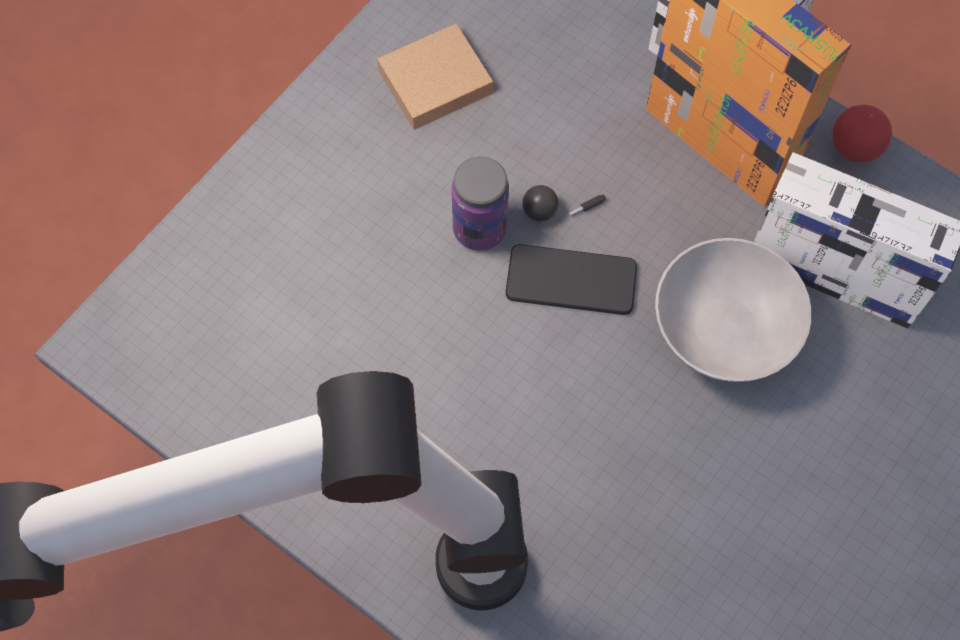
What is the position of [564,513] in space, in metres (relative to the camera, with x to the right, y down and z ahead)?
(0.092, 0.210, 1.514)

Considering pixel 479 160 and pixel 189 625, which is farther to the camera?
pixel 189 625

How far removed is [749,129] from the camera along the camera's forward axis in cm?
156.5

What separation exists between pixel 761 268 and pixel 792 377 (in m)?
0.129

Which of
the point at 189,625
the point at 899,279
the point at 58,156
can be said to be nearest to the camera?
the point at 899,279

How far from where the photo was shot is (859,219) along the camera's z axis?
147.6 cm

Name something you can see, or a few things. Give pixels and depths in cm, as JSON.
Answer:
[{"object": "plug", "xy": [590, 204], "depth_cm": 164.9}]

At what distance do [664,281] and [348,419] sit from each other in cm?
62.7

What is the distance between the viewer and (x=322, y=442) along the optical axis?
3.419 feet

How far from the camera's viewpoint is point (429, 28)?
69.13 inches

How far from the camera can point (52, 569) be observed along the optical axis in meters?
1.131

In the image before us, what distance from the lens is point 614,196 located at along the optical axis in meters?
1.665

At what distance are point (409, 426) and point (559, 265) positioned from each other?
0.610m

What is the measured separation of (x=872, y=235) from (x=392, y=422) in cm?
66.7

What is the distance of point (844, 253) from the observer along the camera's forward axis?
1.521m

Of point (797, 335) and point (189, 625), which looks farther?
point (189, 625)

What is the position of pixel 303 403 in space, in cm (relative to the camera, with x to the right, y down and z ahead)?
(-19.7, 9.3, 156.1)

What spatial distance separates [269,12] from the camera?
2.744 m
